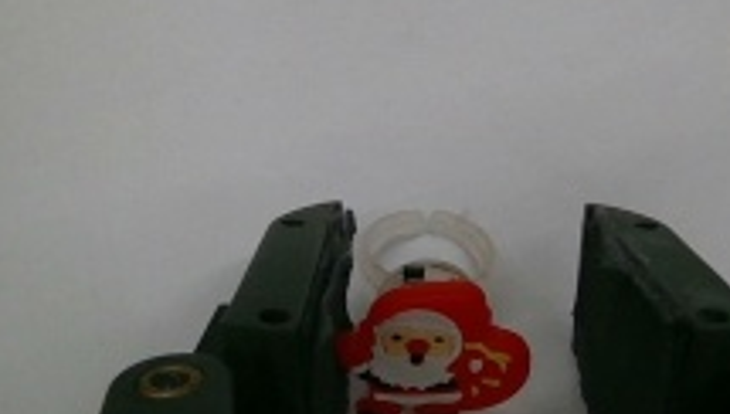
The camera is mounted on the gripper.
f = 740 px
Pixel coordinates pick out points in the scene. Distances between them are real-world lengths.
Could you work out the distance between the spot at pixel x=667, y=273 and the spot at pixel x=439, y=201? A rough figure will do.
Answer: Approximately 49 mm.
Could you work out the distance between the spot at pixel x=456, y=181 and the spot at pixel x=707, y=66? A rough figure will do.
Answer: Approximately 54 mm.
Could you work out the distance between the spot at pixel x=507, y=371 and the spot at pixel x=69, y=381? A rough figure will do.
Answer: Approximately 63 mm.
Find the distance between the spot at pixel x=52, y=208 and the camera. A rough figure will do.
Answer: Approximately 123 mm.
